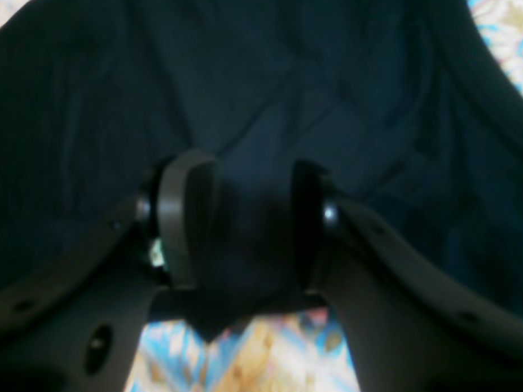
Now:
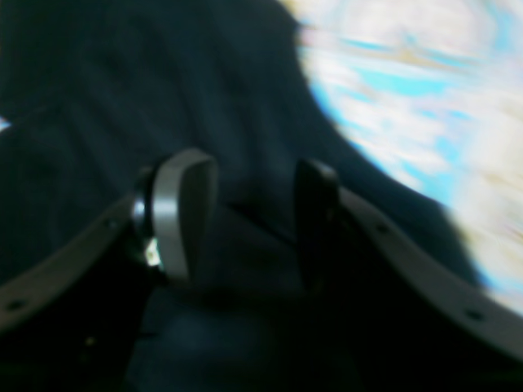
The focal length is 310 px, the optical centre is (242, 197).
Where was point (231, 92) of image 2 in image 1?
[403, 154]
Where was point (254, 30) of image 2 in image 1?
[461, 91]
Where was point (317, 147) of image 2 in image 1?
[515, 262]
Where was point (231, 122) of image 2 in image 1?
[393, 191]
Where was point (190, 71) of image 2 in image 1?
[350, 111]
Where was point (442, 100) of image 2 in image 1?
out of view
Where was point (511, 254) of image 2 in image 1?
out of view
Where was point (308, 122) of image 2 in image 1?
[510, 227]
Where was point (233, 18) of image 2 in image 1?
[433, 67]
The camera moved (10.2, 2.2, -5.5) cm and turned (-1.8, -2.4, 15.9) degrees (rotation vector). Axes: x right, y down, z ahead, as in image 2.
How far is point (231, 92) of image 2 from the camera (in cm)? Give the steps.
Same point in image 1: (403, 154)
Lens distortion: small
Corrected for the turn = (403, 154) rotated by (1.8, 2.4, -15.9) degrees = (401, 97)
Parallax in x = 401 - 231 = 170 px
Pixels from centre = 401 - 242 = 159 px
Depth = (focal length * move right - pixels from centre * move ahead) / parallax = (310 * 10.2 - 159 * (-5.5)) / 170 = (3162 - (-874.5)) / 170 = 4036.5 / 170 = 23.7 cm
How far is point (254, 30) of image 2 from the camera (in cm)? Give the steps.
Same point in image 1: (461, 91)
Lens distortion: small
Corrected for the turn = (461, 91) rotated by (1.8, 2.4, -15.9) degrees = (443, 16)
Parallax in x = 443 - 254 = 189 px
Pixels from centre = 443 - 242 = 201 px
Depth = (focal length * move right - pixels from centre * move ahead) / parallax = (310 * 10.2 - 201 * (-5.5)) / 189 = (3162 - (-1105.5)) / 189 = 4267.5 / 189 = 22.6 cm
